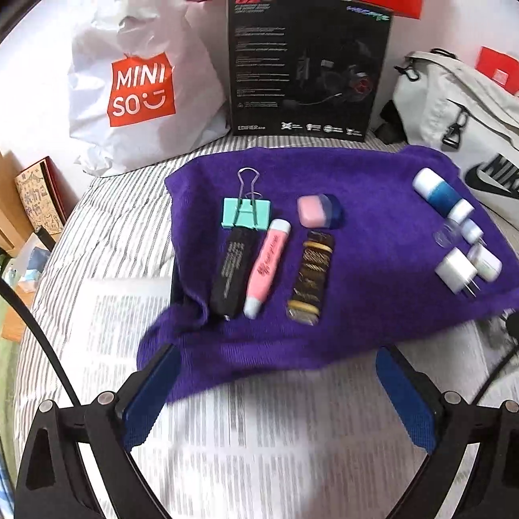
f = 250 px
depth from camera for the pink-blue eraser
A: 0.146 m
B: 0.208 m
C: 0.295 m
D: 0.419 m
B: 0.208 m
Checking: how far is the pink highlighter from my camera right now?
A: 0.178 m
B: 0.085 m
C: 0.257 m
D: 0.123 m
A: 0.178 m
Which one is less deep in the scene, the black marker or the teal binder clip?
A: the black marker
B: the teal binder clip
A: the black marker
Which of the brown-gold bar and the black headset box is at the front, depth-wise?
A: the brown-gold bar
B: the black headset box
A: the brown-gold bar
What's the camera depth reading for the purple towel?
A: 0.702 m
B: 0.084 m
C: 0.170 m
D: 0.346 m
C: 0.170 m
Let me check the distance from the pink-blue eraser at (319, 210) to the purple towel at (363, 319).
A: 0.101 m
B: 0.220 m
A: 0.101 m
